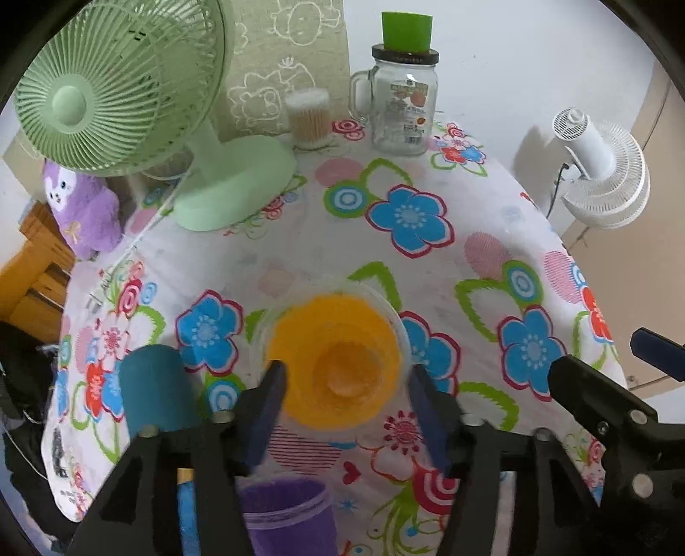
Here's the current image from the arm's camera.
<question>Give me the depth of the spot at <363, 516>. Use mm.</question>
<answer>~140 millimeters</answer>
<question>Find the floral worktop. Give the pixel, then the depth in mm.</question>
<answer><427, 265>, 221 millimeters</answer>
